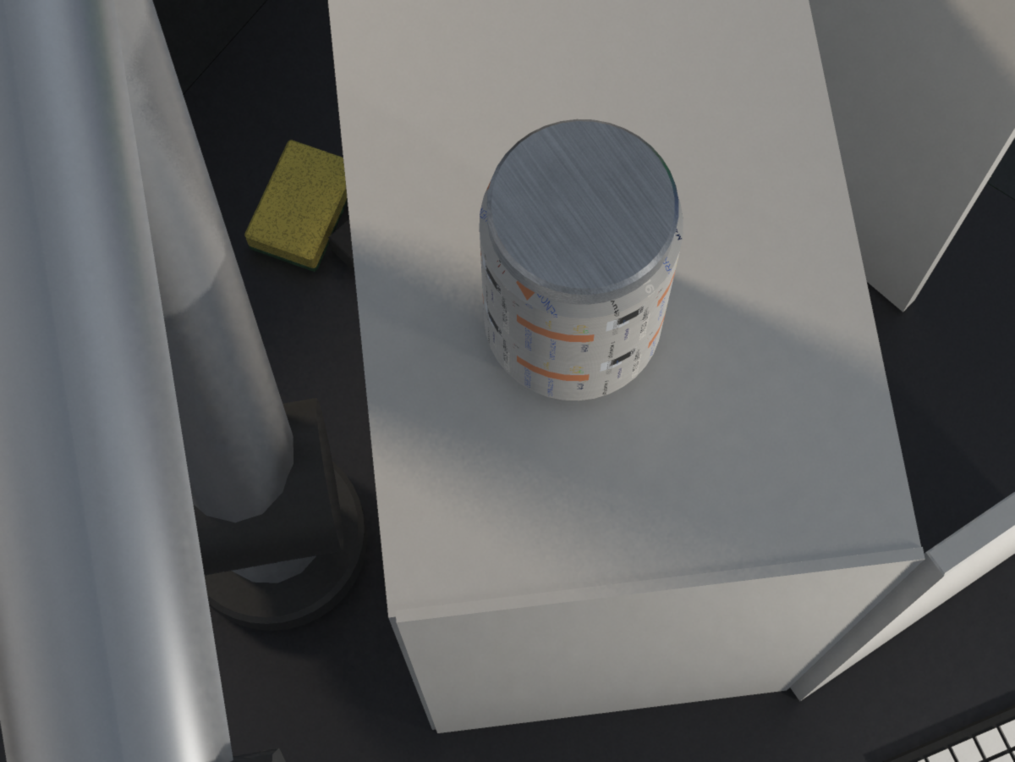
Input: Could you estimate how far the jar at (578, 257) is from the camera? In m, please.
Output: 0.688
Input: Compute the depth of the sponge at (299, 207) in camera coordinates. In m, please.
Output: 1.286
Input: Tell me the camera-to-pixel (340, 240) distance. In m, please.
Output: 1.276
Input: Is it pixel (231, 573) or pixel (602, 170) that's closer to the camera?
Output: pixel (602, 170)
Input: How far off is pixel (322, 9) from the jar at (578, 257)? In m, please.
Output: 0.753
